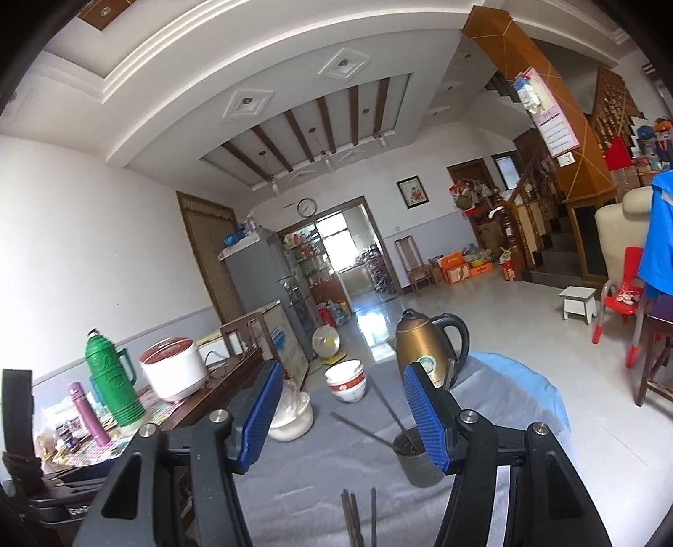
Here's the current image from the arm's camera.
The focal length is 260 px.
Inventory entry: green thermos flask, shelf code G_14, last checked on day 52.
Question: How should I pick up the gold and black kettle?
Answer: By its black handle, keeping it upright

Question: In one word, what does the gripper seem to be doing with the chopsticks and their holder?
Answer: Sorting

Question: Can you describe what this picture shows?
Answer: A robot gripper with blue finger pads reaches over a grey-covered table with a kettle, bowls and chopsticks in a large home with a tiled floor and a staircase.

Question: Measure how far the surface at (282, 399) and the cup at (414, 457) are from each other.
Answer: 0.43 metres.

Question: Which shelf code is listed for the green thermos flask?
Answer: The shelf code listed is G_14.

